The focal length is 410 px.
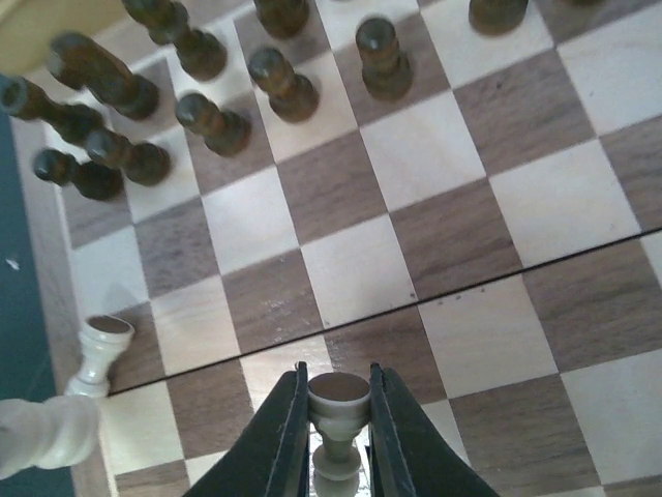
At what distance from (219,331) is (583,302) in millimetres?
111

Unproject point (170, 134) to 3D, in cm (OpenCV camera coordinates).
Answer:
(-5.9, -4.4, 15.2)

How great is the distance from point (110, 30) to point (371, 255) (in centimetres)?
14.5

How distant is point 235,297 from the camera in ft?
0.452

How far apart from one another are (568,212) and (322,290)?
0.244 ft

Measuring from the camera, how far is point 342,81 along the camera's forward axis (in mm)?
134

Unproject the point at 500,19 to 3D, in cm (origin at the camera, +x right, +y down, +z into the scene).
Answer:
(5.0, -6.6, 11.5)

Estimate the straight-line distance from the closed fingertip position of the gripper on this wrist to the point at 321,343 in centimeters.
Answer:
3.3

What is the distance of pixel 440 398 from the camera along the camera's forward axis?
11.7 centimetres

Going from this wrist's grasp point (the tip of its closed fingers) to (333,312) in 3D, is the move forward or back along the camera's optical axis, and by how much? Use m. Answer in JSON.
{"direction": "forward", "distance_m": 0.032}

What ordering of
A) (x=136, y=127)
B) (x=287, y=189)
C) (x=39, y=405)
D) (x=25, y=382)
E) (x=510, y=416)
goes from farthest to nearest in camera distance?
(x=25, y=382), (x=136, y=127), (x=287, y=189), (x=510, y=416), (x=39, y=405)

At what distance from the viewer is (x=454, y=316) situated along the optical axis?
4.63 inches

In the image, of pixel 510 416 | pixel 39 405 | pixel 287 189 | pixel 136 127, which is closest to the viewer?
pixel 39 405

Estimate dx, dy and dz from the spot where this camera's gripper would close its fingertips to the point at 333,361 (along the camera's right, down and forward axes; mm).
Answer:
(-1, 2, 31)

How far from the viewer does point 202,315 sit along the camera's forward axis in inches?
5.55

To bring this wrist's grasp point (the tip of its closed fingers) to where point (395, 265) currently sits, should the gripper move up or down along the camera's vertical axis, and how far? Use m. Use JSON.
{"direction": "up", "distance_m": 0.028}

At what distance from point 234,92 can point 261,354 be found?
9.3 centimetres

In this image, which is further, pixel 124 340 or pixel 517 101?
pixel 124 340

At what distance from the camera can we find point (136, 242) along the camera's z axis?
152 mm

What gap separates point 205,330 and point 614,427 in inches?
4.88

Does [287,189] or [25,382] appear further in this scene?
[25,382]

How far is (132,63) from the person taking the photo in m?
0.161

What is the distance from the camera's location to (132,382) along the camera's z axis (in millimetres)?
146

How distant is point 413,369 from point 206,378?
70 millimetres

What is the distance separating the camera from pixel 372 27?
0.105 metres

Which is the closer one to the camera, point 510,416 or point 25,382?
point 510,416

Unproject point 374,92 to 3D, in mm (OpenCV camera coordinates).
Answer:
(15, -49, 127)
